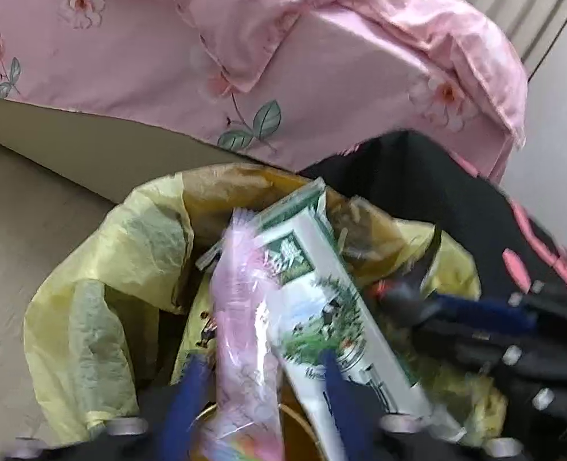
Prompt: Which is closer: the yellow bag located at (79,333), the green-and-white milk carton located at (320,305)?
Response: yellow bag

Prompt: Estimate the camera's range to the pink floral quilt located at (206,24). I need it in inches. No need to be exact. Leave out the unit.
Response: 15

Prompt: How much distance separates the camera from the pink wrapper located at (242,345)? I need it in inches. No need to be exact. Leave out the unit.
Response: 5

